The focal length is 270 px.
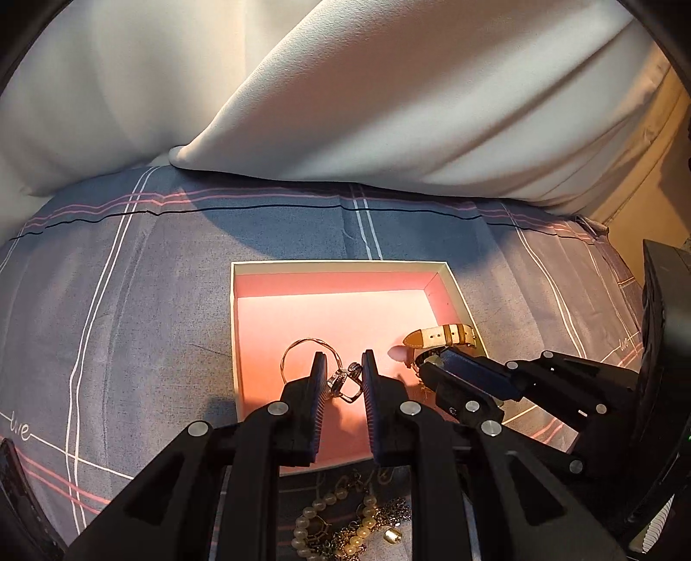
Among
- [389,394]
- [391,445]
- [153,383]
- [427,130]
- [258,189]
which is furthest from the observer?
[258,189]

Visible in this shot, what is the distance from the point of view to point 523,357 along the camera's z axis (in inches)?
10.07

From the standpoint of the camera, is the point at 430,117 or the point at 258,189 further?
the point at 258,189

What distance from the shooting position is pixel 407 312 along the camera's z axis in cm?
26.5

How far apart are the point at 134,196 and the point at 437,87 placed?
37.2 centimetres

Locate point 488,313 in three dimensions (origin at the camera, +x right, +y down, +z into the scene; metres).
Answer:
(0.171, 0.027, 0.284)

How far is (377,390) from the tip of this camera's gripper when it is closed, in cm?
4.2

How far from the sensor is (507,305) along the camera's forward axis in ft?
0.967

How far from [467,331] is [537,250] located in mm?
335

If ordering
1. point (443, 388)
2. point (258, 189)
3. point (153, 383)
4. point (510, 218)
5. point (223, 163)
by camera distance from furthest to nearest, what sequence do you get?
point (510, 218), point (258, 189), point (223, 163), point (153, 383), point (443, 388)

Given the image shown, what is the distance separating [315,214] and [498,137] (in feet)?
0.757

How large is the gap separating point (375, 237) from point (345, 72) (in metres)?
0.204

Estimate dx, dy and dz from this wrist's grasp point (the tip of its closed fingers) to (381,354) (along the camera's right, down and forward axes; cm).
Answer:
(3.3, 2.3, 10.1)

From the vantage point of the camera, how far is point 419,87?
0.482 feet

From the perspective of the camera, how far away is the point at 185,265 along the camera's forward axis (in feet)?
0.754

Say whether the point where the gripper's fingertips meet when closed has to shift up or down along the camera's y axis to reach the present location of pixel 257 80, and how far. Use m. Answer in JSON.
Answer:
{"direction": "up", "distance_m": 0.158}

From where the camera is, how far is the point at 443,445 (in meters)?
0.060

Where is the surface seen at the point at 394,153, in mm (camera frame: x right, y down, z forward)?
(47, -128, 222)

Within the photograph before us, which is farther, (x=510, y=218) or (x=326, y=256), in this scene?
(x=510, y=218)

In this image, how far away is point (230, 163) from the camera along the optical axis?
0.245 m

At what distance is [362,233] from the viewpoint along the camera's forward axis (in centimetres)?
30.8

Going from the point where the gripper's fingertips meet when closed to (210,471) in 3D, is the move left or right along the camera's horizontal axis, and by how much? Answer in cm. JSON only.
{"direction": "left", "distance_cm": 3.8}

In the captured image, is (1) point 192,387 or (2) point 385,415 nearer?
(2) point 385,415

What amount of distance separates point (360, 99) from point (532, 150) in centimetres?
22.6

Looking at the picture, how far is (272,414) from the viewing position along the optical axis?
0.074m

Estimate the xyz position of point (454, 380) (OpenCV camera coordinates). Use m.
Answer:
(0.059, 0.049, 0.129)

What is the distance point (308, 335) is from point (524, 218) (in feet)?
1.583
